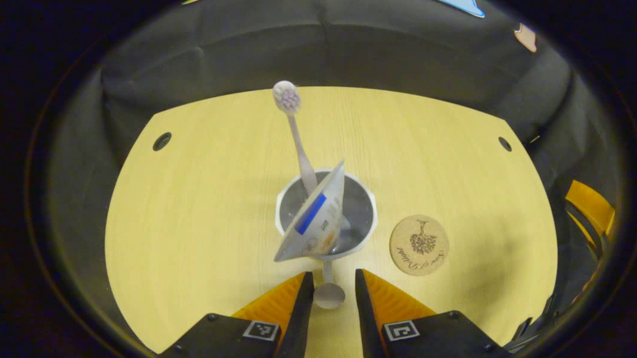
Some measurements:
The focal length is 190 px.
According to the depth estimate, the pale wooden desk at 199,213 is 209 millimeters from the camera.
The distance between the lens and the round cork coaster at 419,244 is 193 millimeters.
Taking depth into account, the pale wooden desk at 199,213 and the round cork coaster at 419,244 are 284 millimeters apart.
